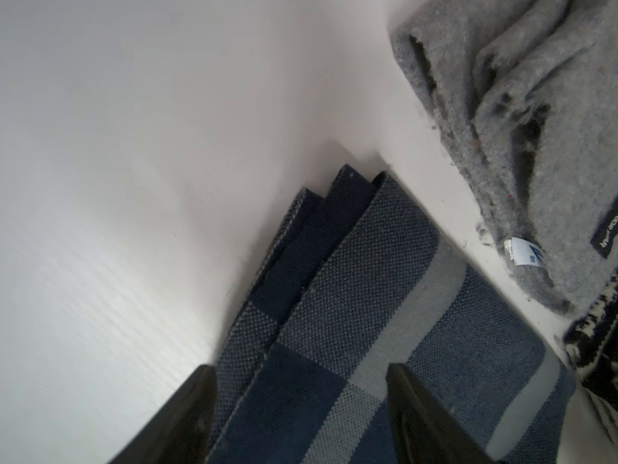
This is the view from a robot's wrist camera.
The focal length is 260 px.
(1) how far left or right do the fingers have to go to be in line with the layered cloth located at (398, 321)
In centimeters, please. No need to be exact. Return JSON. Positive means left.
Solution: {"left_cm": -6}
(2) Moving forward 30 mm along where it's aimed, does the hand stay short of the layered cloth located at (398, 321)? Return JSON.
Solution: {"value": true}
